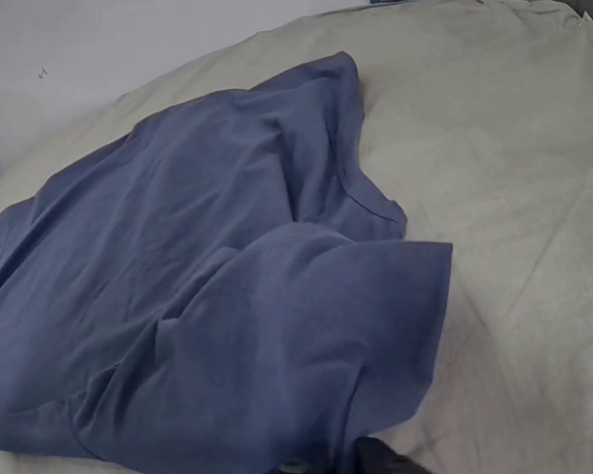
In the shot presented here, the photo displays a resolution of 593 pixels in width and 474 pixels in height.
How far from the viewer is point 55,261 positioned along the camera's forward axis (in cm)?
31.2

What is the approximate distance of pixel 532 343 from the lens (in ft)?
0.403

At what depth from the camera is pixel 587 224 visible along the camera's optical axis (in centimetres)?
15.1

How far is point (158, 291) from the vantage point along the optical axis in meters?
0.221

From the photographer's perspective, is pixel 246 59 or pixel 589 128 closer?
pixel 589 128

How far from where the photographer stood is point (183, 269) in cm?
22.6

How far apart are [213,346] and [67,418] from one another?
12.9 centimetres

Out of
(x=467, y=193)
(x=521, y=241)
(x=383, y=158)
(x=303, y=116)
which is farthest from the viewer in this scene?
(x=303, y=116)

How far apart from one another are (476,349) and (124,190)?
0.357 metres

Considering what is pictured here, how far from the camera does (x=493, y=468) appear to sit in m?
0.096

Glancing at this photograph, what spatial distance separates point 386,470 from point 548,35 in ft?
1.914

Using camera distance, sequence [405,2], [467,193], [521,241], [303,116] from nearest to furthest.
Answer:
[521,241], [467,193], [303,116], [405,2]

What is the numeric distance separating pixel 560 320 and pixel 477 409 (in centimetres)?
6.3

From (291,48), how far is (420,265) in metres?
0.578

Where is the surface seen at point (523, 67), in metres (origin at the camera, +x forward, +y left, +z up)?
(0.297, -0.244, 0.208)

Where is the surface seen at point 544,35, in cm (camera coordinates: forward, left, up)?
(35.6, -34.5, 32.5)

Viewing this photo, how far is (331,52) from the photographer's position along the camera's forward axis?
0.476 m

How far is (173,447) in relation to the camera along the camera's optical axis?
0.143 metres

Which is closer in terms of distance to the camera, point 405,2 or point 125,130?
point 125,130

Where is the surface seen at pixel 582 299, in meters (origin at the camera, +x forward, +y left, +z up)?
(0.125, -0.143, -0.026)

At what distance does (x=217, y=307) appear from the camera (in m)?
0.168

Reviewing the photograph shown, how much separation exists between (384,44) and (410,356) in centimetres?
47.4

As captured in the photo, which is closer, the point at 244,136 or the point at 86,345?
the point at 86,345
